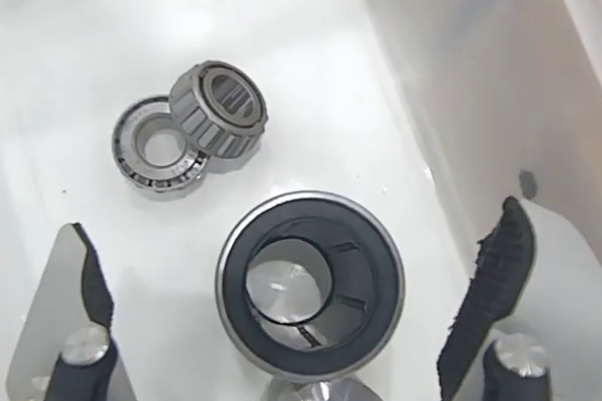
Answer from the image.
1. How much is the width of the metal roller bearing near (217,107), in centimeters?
3.6 cm
